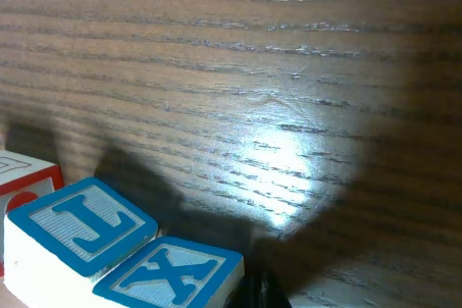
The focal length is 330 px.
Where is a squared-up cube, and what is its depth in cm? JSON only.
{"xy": [79, 229], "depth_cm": 9.1}
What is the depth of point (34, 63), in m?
0.103
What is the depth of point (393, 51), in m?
0.062
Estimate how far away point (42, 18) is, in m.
0.095
